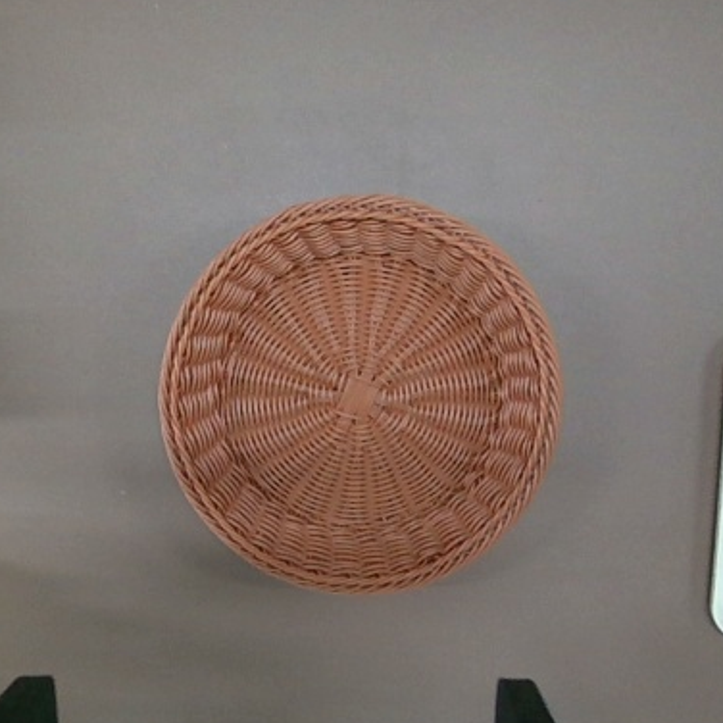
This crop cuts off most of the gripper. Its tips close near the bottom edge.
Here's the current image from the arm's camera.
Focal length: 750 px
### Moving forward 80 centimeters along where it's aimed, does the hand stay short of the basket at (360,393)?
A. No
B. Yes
A

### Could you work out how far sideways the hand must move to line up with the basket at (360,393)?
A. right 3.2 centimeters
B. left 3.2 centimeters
A

